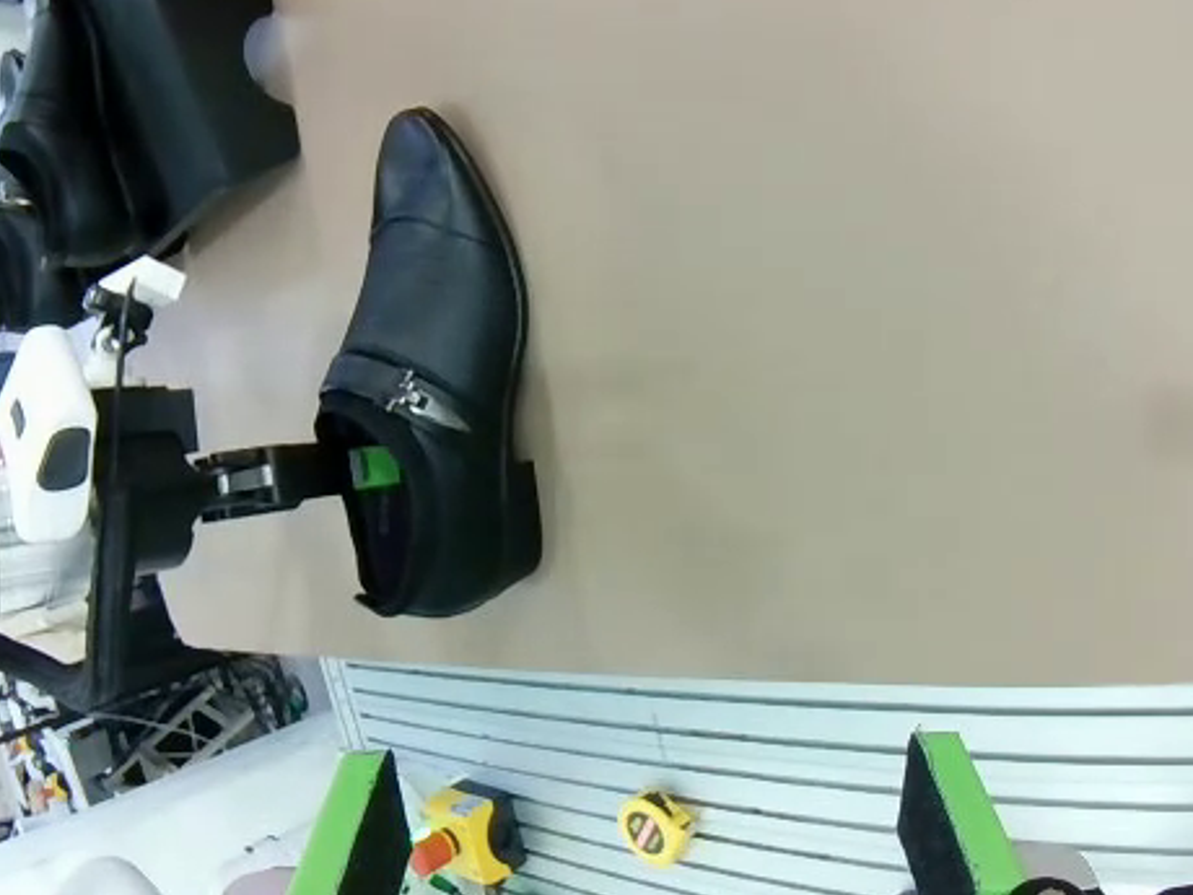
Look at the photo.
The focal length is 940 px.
The shoe near (437, 372) and the stand near (172, 50) sit about thirty-two centimetres from each other.
The width of the shoe is ten centimetres.
